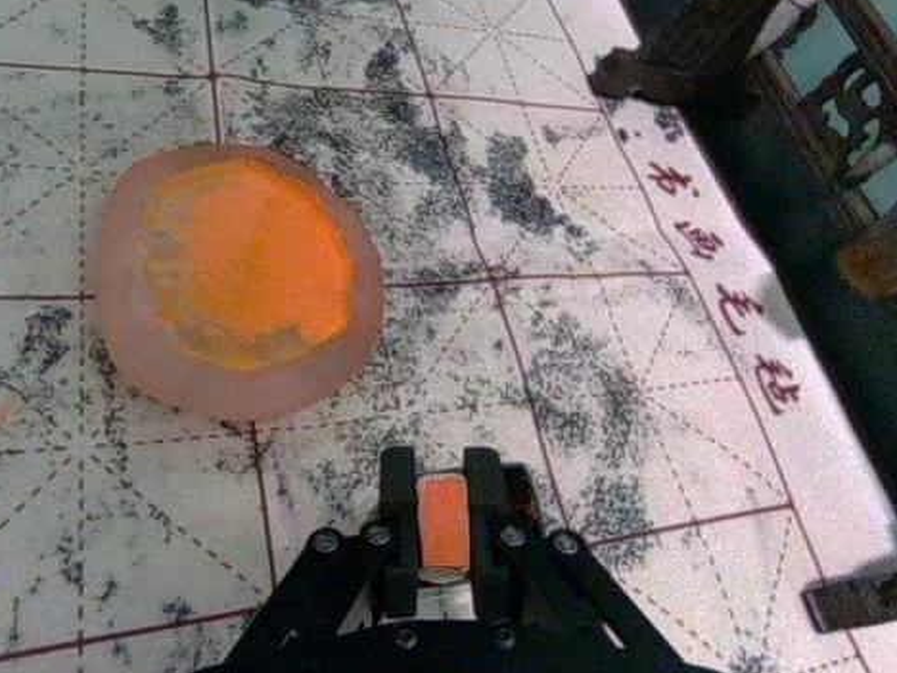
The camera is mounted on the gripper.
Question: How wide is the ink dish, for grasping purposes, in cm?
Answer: I'd estimate 9.5cm.

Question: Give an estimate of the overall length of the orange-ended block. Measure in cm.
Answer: I'd put the orange-ended block at 1.8cm.

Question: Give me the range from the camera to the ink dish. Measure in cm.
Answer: The camera is 23.6cm from the ink dish.

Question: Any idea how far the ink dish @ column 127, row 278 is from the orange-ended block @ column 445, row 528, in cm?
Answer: Roughly 13.6cm.

